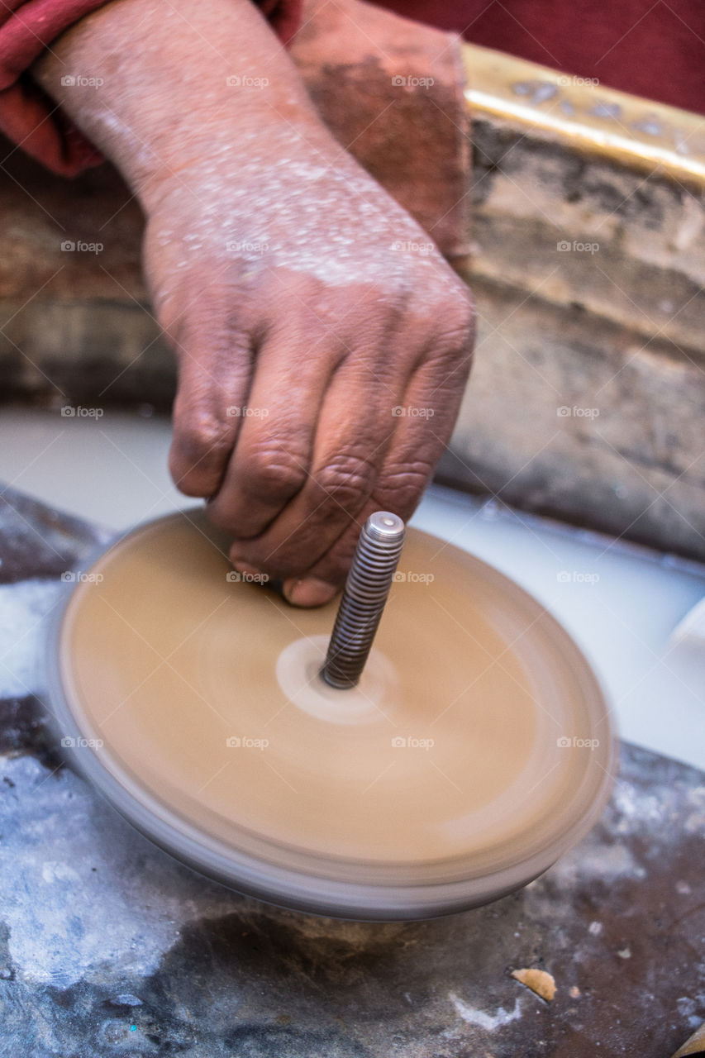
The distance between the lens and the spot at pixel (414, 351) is 449mm.
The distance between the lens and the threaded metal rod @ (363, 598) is 407mm.
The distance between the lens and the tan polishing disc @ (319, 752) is 422mm.
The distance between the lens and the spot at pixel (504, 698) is 460mm.
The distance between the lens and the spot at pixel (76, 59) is 500mm.
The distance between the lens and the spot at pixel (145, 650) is 434mm.
